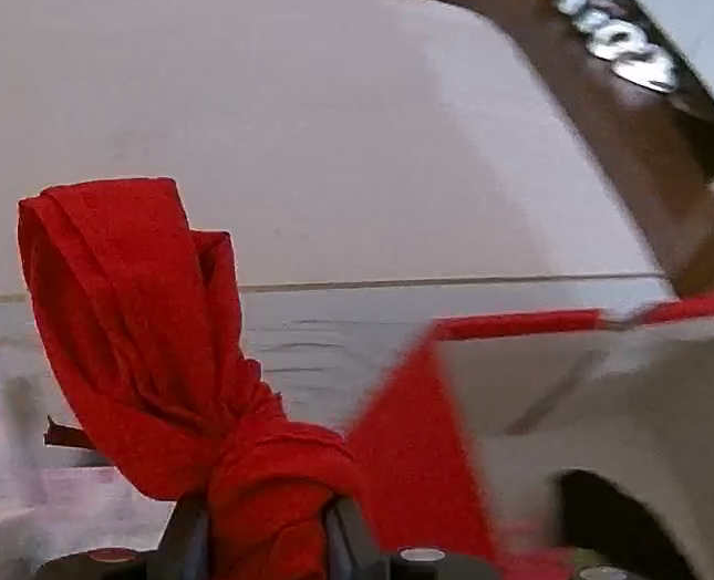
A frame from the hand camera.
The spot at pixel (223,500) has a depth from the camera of 13.5 centimetres.
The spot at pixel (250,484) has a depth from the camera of 13.4 centimetres.
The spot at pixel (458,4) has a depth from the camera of 223.7 centimetres.
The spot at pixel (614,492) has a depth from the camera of 37.0 centimetres.
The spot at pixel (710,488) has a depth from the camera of 41.0 centimetres.
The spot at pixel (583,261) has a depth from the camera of 51.3 centimetres.
